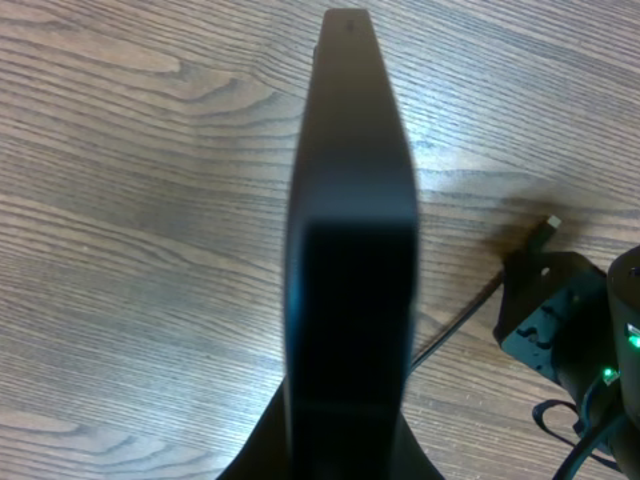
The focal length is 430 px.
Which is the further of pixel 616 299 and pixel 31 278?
pixel 31 278

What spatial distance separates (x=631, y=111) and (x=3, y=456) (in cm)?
55.0

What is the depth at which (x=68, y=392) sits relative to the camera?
326 millimetres

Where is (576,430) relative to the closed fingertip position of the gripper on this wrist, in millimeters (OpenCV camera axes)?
(141, 69, 139)

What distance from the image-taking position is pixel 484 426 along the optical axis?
1.186ft

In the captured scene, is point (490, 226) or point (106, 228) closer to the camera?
point (106, 228)

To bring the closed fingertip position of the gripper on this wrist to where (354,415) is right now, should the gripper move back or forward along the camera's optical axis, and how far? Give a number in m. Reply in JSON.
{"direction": "back", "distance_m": 0.045}

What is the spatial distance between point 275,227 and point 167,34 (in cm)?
14.9

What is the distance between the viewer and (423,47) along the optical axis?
0.999ft

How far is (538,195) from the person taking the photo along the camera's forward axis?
12.99 inches

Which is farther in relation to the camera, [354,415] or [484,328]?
[484,328]

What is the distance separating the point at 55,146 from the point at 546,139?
13.85 inches

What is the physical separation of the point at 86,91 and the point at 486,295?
0.33 m

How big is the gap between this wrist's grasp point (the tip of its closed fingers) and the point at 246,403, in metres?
0.27

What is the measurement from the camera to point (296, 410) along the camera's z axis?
0.167 feet

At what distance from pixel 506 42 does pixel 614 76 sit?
0.09 metres

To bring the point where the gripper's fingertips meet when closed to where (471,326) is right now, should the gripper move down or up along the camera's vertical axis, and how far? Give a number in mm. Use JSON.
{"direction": "down", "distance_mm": 34}

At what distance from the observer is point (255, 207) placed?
1.028 feet

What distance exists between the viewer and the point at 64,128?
0.961 ft

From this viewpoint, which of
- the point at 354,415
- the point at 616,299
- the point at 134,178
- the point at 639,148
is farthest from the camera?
the point at 639,148

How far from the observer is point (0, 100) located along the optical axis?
11.28 inches

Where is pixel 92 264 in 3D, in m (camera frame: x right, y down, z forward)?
(-0.165, 0.018, 0.310)

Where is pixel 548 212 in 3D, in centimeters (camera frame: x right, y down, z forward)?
(17.5, -2.1, 33.3)

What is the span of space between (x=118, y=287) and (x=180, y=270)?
48 mm

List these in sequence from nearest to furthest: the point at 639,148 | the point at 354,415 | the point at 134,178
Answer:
the point at 354,415 < the point at 134,178 < the point at 639,148

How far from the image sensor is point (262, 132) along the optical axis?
30.5 cm

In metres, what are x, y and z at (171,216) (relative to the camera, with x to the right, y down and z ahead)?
(-0.107, -0.017, 0.309)
